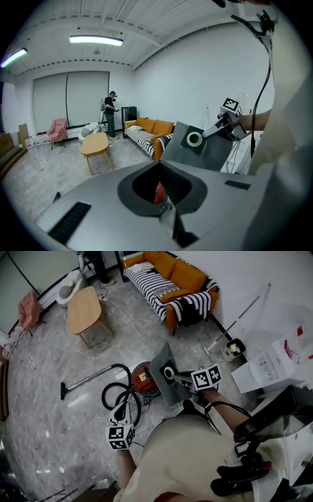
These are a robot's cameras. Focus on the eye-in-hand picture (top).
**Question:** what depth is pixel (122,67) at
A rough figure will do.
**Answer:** 2.5 m

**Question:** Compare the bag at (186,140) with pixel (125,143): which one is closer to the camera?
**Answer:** The bag at (186,140)

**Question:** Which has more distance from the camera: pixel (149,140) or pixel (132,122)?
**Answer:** Pixel (132,122)

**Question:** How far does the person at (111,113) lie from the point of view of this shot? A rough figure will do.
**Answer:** 2.3 m

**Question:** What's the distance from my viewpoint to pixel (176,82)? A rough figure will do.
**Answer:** 1.5 m

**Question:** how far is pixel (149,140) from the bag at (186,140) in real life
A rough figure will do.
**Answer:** 1.2 m

